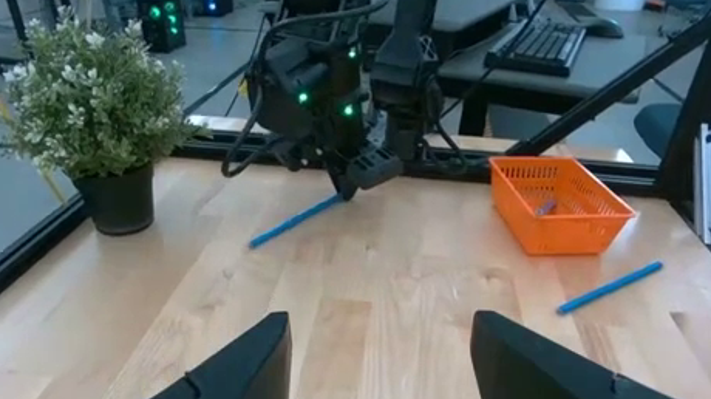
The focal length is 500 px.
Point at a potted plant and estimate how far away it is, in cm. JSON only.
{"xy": [98, 122], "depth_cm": 45.1}
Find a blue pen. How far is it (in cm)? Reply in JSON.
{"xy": [623, 282], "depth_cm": 50.5}
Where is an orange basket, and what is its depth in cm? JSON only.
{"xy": [544, 198], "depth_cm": 64.5}
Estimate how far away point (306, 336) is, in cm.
43.4
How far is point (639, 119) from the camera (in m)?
1.867
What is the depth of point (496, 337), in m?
0.092
